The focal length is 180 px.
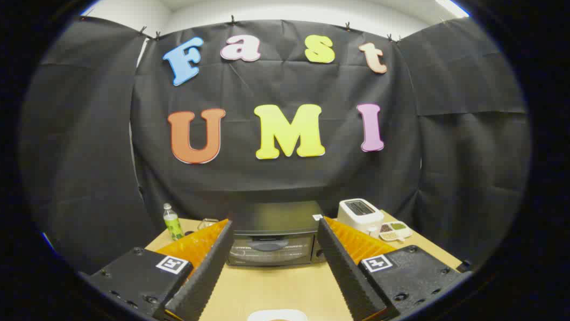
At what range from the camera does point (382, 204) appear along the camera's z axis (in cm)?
93.9

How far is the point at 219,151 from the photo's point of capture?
32.17 inches

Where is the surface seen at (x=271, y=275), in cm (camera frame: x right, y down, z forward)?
(-3.5, 41.9, 44.6)

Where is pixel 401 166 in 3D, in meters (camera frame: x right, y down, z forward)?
(0.739, 0.052, 0.934)

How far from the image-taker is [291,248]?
43.9 centimetres

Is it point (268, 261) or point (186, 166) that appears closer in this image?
point (268, 261)

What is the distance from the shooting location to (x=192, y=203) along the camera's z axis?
79.2 cm

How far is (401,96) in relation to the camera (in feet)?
3.00

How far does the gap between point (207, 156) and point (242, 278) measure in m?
0.64

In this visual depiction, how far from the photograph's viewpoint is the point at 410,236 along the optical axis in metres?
0.53

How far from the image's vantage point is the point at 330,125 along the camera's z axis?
0.89 meters

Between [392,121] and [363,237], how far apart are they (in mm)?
1069

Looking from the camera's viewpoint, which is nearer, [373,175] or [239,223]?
[239,223]

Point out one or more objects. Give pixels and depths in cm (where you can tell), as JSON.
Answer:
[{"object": "black toaster oven", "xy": [274, 234], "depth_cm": 42.7}, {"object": "green bottle", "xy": [172, 222], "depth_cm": 52.8}, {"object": "wooden table", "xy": [271, 288]}, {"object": "white toaster", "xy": [360, 213], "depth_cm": 57.0}]

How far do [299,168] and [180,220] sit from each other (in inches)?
27.30

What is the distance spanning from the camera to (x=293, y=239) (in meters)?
0.43

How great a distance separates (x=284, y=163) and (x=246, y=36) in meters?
0.92
